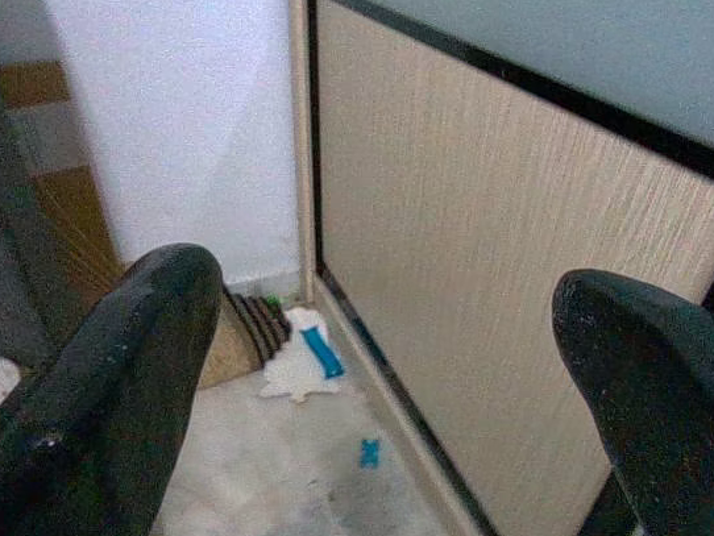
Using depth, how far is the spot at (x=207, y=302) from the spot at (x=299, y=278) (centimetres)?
~117.9 centimetres

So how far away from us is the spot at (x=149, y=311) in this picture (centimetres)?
~7.4 centimetres

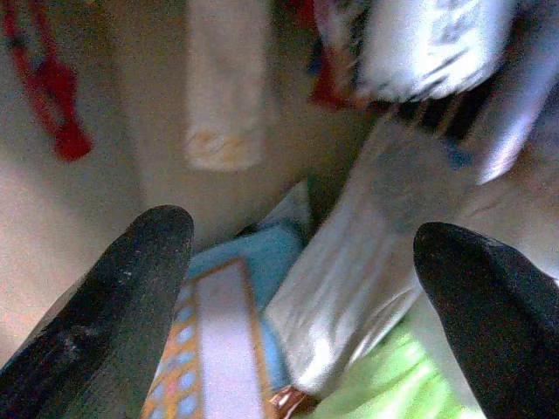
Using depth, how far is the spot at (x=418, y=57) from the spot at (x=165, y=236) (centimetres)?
~7.7 centimetres

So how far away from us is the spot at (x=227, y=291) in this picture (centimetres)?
~64.0 centimetres

